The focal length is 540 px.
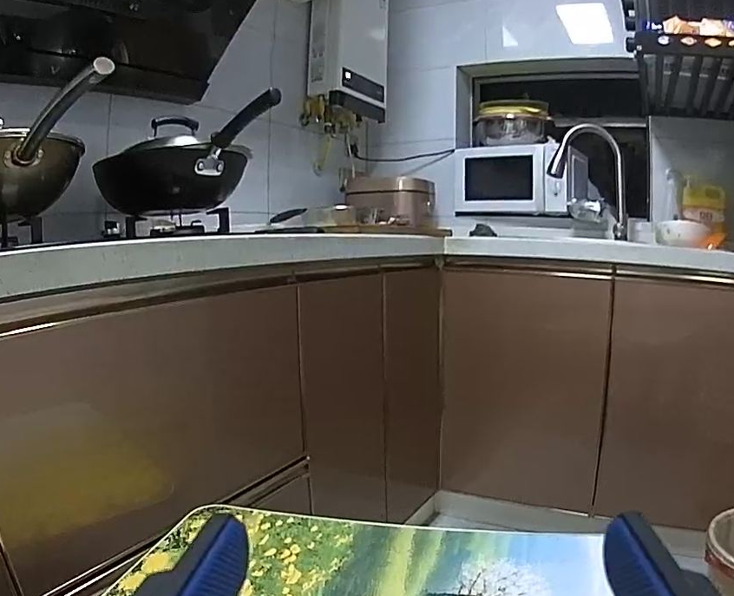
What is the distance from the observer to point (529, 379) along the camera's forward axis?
1.314 m

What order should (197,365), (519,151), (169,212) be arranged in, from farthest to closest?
(519,151)
(169,212)
(197,365)

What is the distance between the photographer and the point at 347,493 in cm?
105.1

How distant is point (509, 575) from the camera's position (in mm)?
487

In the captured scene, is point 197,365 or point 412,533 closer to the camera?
point 412,533

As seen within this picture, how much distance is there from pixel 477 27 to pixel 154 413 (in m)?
1.844

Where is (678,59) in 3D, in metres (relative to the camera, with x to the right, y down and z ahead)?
(0.742, -0.629, 1.073)

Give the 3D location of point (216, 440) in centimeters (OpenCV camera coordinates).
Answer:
(-22.3, 20.1, 73.9)

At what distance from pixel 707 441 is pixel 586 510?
0.380m

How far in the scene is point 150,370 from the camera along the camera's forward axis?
2.091ft

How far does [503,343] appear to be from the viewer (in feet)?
4.409

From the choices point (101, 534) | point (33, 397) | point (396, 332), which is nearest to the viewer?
point (33, 397)

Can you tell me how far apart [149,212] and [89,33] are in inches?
17.61

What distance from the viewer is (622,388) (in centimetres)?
119.0

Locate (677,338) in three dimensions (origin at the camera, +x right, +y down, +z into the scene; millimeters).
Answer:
(731, 79, 1111)

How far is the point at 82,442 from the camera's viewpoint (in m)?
0.544

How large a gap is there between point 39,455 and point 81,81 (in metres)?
0.408

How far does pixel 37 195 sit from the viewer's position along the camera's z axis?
0.682 metres

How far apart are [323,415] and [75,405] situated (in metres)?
0.518

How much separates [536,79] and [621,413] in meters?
1.421

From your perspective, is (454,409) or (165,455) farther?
(454,409)

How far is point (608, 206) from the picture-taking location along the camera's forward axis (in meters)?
1.604

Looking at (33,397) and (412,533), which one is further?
(412,533)
